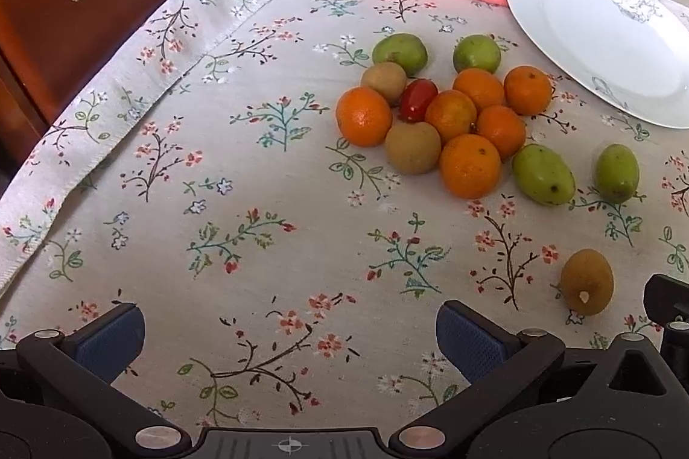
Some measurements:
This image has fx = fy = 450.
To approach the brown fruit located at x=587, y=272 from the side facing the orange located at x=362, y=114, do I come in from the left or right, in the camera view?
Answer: left
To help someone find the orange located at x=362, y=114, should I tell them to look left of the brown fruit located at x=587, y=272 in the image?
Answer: yes
